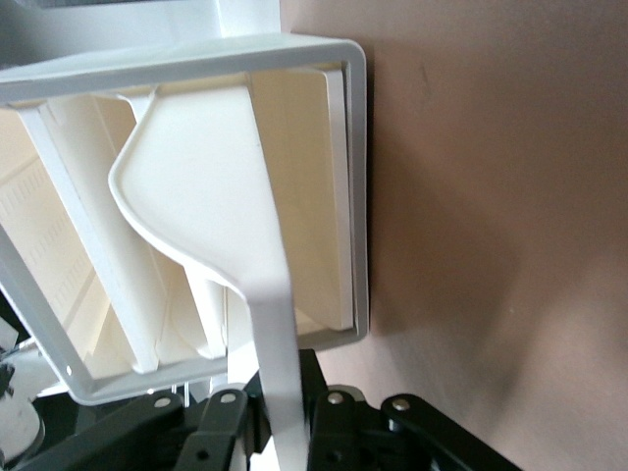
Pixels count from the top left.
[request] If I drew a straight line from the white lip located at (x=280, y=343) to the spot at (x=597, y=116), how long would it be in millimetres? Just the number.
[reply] 110
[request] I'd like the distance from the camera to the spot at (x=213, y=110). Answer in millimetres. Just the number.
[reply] 204
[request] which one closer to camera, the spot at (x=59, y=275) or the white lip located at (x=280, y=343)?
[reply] white lip located at (x=280, y=343)
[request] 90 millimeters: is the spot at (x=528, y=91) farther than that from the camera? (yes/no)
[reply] yes
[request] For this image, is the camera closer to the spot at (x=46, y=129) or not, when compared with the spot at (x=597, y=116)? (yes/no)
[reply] no
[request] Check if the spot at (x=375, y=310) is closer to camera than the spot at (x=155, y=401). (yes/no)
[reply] no
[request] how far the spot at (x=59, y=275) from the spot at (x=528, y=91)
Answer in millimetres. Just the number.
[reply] 379
